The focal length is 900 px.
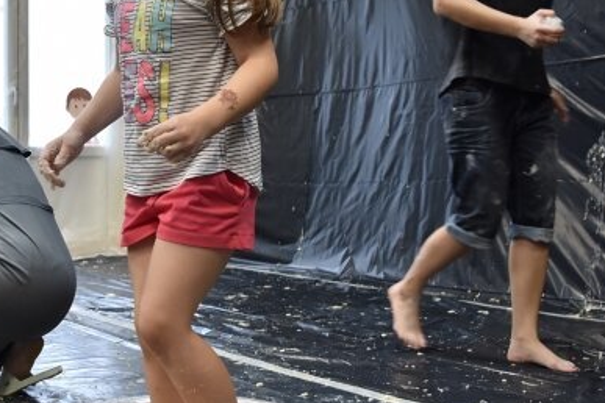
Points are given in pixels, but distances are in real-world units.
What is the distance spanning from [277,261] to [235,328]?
6.23 ft

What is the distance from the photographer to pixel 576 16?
3.49m

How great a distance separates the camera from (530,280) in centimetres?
228

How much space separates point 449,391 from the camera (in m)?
2.05

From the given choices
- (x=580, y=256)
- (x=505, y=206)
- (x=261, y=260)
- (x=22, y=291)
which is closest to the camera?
(x=22, y=291)

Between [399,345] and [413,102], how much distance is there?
1.83 metres

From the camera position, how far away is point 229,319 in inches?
119

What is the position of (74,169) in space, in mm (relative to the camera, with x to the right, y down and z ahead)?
(-1402, -195, 5438)

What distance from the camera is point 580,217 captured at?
3.47 m

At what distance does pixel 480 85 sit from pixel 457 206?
309 millimetres

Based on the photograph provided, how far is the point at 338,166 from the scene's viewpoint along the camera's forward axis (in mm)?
4520

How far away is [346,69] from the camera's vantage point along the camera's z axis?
14.8 feet

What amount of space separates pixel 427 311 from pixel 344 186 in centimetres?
142

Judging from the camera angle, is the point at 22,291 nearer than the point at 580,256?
Yes

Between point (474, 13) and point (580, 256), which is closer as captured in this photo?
point (474, 13)

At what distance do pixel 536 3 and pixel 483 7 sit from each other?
201mm

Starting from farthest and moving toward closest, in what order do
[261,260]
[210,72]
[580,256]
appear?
[261,260] → [580,256] → [210,72]

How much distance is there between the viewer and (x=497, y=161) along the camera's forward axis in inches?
89.6

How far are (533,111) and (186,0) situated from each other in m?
1.30

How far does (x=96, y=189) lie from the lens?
553cm

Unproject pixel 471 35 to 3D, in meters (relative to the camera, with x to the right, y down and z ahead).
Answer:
(0.41, -0.41, 2.29)

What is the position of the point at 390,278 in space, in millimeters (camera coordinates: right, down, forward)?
(380, 340, 4116)

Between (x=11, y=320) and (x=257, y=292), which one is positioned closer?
(x=11, y=320)
